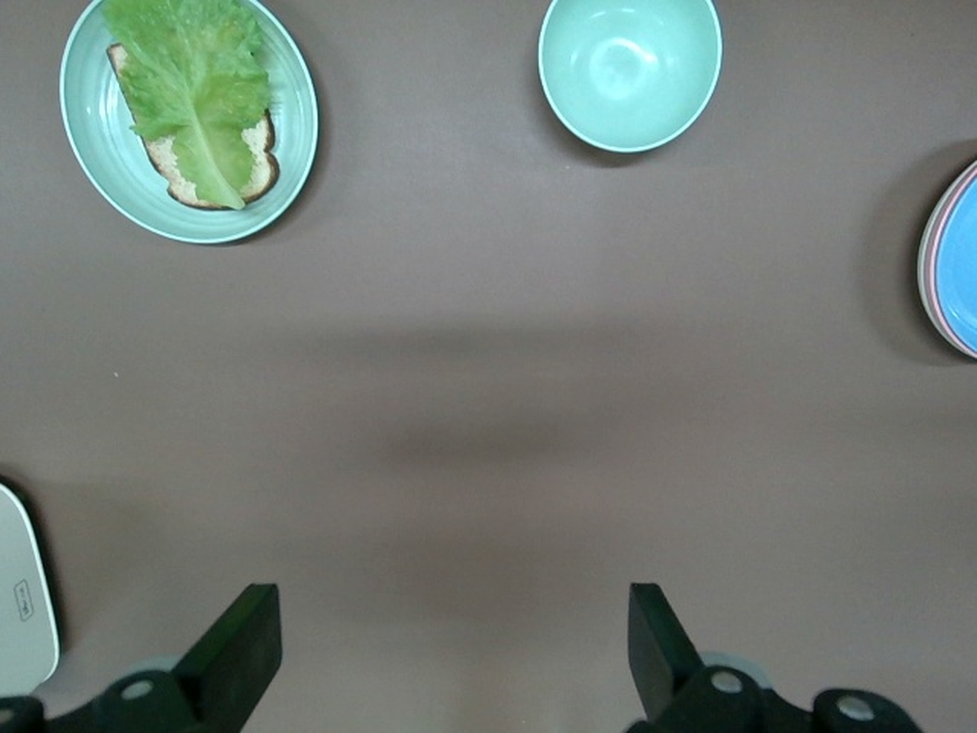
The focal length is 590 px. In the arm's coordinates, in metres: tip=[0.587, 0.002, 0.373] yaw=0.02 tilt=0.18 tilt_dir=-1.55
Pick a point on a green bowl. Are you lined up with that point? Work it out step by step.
Green bowl: pixel (629, 67)
Where the gripper would land: (480, 329)
Offset right in the image: about 0.123 m
Offset up in the image: about 0.211 m
Image right, in the arm's axes = (cos(yaw), sin(yaw)) = (cos(0.02), sin(0.02)) = (1.000, 0.020)
Image up, in the arm's axes = (-sin(yaw), cos(yaw)) = (-0.020, 1.000)
Move = offset right * image right + offset up * image up = 0.123 * (1.000, 0.020) + 0.211 * (-0.020, 1.000) = (0.119, 0.213) m
New position = tip + move = (0.587, 0.002) + (0.119, 0.213) = (0.706, 0.215) m
Length of the move = sqrt(0.119^2 + 0.213^2) = 0.244 m
Lined up (within 0.02 m)? 0.244 >= 0.02, so no
